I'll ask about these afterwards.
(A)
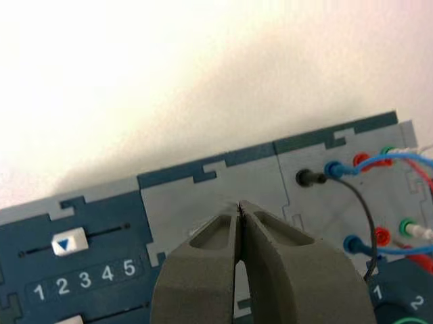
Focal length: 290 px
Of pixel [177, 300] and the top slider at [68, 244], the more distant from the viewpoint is the top slider at [68, 244].
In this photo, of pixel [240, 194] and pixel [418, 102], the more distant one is pixel [418, 102].
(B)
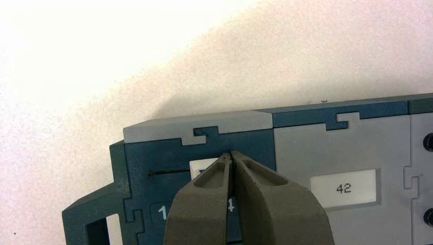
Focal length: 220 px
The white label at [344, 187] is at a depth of 157 mm.
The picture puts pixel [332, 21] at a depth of 233 mm.
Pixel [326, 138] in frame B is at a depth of 152 mm.
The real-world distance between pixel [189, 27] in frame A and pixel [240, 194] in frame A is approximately 187 mm.
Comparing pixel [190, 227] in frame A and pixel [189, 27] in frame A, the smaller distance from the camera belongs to pixel [190, 227] in frame A.
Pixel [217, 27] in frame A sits 298 mm from the camera.
